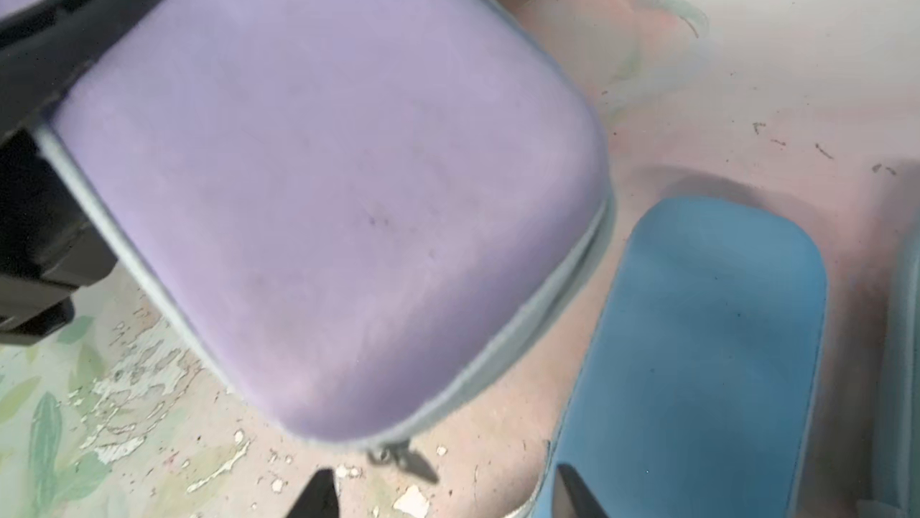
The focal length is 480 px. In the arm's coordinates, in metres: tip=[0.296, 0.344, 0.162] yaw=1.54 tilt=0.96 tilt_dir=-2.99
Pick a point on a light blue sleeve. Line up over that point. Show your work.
Light blue sleeve: pixel (699, 361)
Spot straight below the gripper: (516, 481)
Gap right in the image ~ 0.078 m
Gap up in the image ~ 0.039 m
Image right, in the arm's axes = (cos(yaw), sin(yaw)) = (cos(1.54), sin(1.54)) = (0.031, 1.000)
Image up, in the arm's axes = (-sin(yaw), cos(yaw)) = (-1.000, 0.031)
Move = gap right * image right + gap up * image up = 0.078 * (0.031, 1.000) + 0.039 * (-1.000, 0.031) = (-0.037, 0.079) m
Goal = tip + move = (0.296, 0.344) + (-0.037, 0.079) = (0.259, 0.423) m
Distance to move = sqrt((-0.037)**2 + 0.079**2) = 0.087 m
Already lined up (within 0.02 m)? 0.087 >= 0.02, so no
